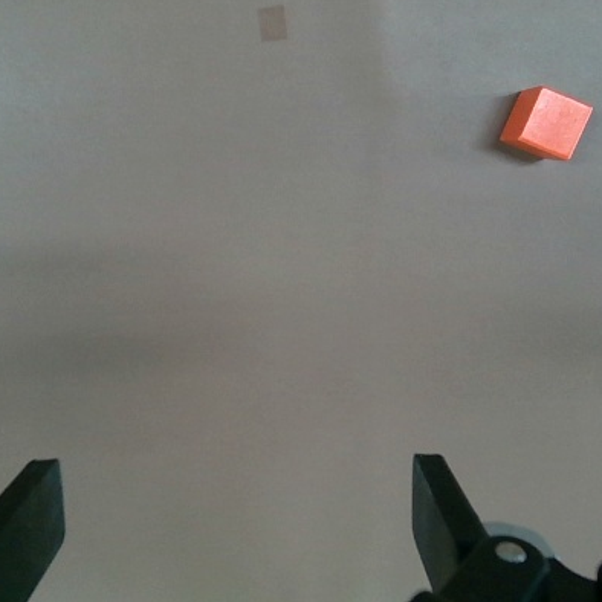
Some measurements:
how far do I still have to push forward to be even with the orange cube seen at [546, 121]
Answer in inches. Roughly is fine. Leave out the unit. 14
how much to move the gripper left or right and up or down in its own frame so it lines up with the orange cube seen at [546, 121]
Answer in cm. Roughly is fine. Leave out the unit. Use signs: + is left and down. (-23, -14)
